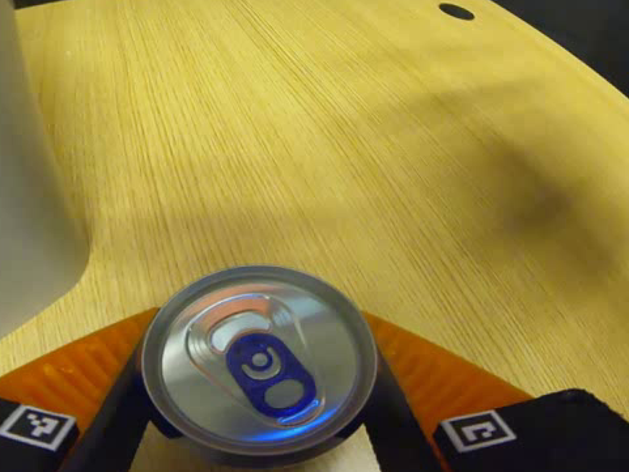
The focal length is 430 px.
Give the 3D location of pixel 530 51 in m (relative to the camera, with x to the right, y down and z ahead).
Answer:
(0.322, -0.275, 0.491)

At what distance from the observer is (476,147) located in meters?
0.339

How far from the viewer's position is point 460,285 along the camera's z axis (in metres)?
0.259

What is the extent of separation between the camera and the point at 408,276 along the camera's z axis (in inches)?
10.13

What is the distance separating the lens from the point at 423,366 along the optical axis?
12.0 cm

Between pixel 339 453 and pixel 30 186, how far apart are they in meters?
0.207

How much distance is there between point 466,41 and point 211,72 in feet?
1.114

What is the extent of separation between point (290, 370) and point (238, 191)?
0.184 m

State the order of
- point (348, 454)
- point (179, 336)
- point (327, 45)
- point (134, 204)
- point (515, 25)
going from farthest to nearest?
point (515, 25)
point (327, 45)
point (134, 204)
point (348, 454)
point (179, 336)

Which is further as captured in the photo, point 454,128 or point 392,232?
point 454,128

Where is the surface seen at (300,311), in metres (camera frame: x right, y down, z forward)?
(-0.004, 0.026, 0.126)

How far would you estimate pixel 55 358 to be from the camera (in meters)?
0.104

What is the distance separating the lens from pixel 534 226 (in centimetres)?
29.7

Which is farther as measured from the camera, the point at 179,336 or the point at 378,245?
the point at 378,245

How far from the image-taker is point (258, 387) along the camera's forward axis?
11.1 centimetres

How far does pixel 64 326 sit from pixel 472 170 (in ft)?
1.032

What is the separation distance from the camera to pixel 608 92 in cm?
47.3
